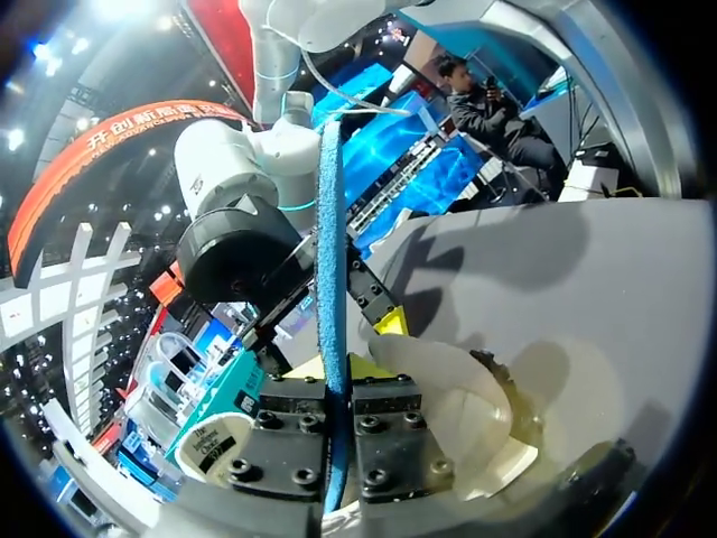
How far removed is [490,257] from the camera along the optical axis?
283 mm

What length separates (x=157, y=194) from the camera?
13.595 feet

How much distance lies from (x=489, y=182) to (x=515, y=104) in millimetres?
1405

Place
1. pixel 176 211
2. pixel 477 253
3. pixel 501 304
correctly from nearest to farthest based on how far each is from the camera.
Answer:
pixel 501 304
pixel 477 253
pixel 176 211

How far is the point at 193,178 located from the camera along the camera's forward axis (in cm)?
18.9

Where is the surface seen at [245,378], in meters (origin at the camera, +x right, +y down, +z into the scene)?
(-0.239, 0.252, 0.464)

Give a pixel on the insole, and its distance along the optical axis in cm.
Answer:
(328, 269), 7.7 cm

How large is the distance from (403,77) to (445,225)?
17.806 ft

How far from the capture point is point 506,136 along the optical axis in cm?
98.7

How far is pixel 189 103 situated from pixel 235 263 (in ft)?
17.029

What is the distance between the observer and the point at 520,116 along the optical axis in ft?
2.107

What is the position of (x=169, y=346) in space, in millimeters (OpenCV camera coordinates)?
(-4421, 1927, 4323)

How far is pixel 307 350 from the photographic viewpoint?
0.640 metres

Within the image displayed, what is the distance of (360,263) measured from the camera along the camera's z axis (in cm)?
16.1

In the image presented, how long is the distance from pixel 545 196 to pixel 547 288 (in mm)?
1472

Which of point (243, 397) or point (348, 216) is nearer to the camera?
point (243, 397)

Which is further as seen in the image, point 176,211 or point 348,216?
point 176,211

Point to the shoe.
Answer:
(459,392)

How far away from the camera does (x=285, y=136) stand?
27.2 cm
